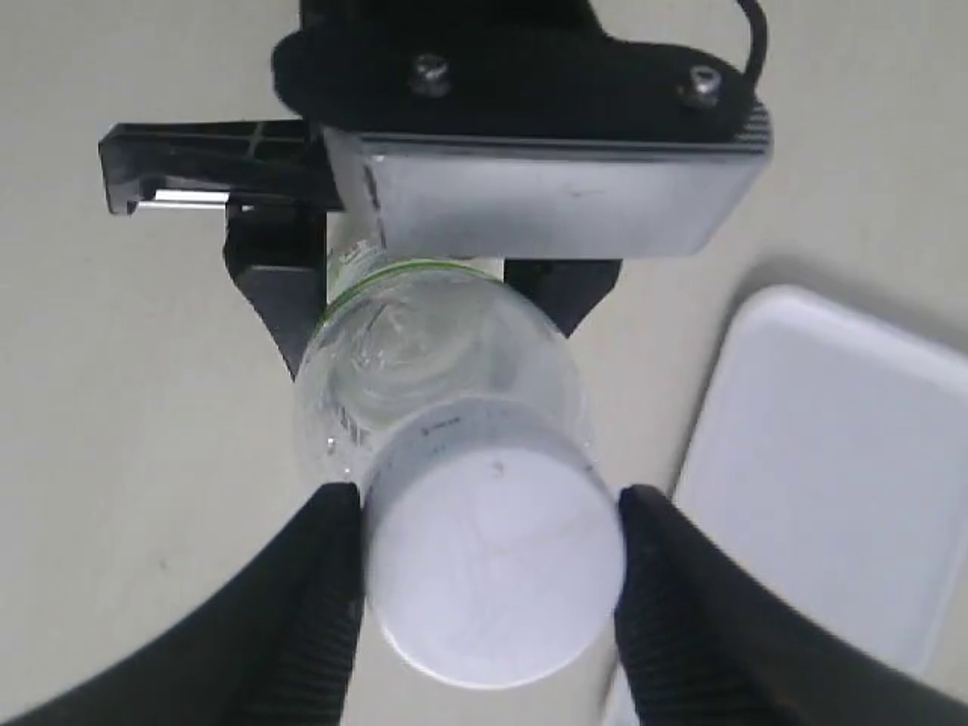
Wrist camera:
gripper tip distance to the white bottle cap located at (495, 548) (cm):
1.3
